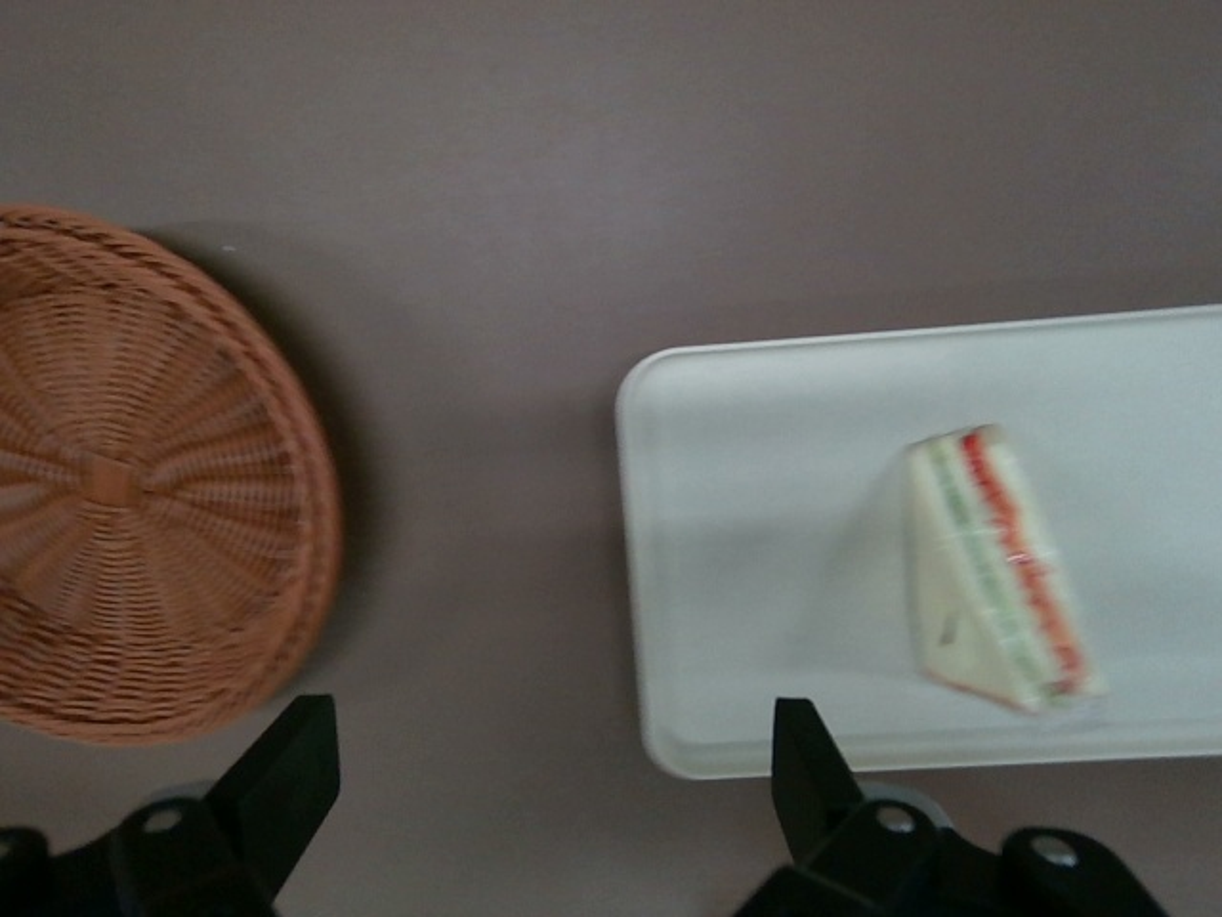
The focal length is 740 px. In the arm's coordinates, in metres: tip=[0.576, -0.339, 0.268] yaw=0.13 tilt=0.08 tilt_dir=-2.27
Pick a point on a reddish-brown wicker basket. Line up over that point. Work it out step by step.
Reddish-brown wicker basket: at (172, 495)
Going straight down, the gripper lands at: (618, 459)
Error right in the picture ≈ -0.255 m
Error up in the picture ≈ -0.018 m
Picture right, in the arm's axes = (cos(yaw), sin(yaw)) = (cos(0.13), sin(0.13)) = (0.992, 0.130)
Picture up, in the arm's axes = (-sin(yaw), cos(yaw)) = (-0.130, 0.992)
Move = error right × picture right + error up × picture up = -0.255 × (0.992, 0.130) + (-0.018) × (-0.130, 0.992) = (-0.251, -0.051) m
New position = tip + move = (0.576, -0.339) + (-0.251, -0.051) = (0.325, -0.390) m
Distance to move = √((-0.251)² + (-0.051)²) = 0.256 m
Lined up before moving (within 0.02 m)? 0.256 ≥ 0.02, so no
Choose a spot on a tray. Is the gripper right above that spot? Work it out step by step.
Tray: at (757, 447)
Going straight down, the gripper lands at: (618, 459)
Error right in the picture ≈ 0.078 m
Error up in the picture ≈ 0.006 m
Picture right, in the arm's axes = (cos(yaw), sin(yaw)) = (cos(0.13), sin(0.13)) = (0.992, 0.130)
Picture up, in the arm's axes = (-sin(yaw), cos(yaw)) = (-0.130, 0.992)
Move = error right × picture right + error up × picture up = 0.078 × (0.992, 0.130) + 0.006 × (-0.130, 0.992) = (0.077, 0.016) m
New position = tip + move = (0.576, -0.339) + (0.077, 0.016) = (0.653, -0.323) m
Distance to move = √(0.077² + 0.016²) = 0.079 m
Lined up (within 0.02 m)? 0.079 ≥ 0.02, so no
